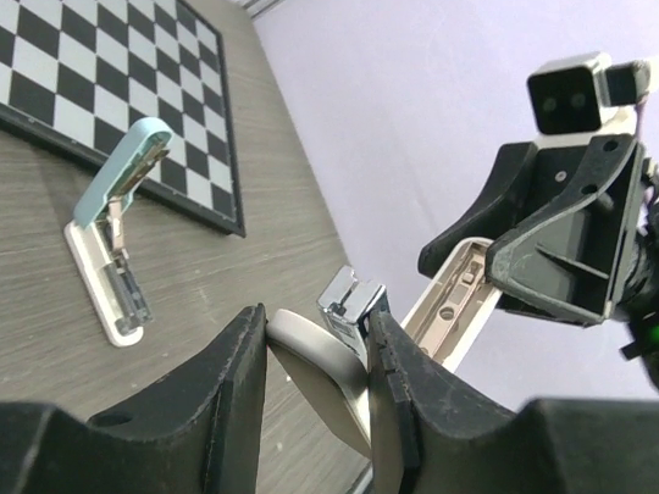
depth reading for the checkerboard seen at (x=79, y=65): 45 cm
farther target (the stapler seen at (x=317, y=371), pixel (x=448, y=359)): pixel (x=448, y=359)
pixel (x=535, y=295)/pixel (x=276, y=33) farther from lens: pixel (x=276, y=33)
farther item, pixel (x=658, y=203) vs pixel (x=231, y=204): pixel (x=231, y=204)
depth at pixel (x=270, y=342): 14 cm
pixel (x=500, y=359) depth: 81 cm
the checkerboard seen at (x=79, y=65)–the stapler seen at (x=317, y=371) distance: 42 cm
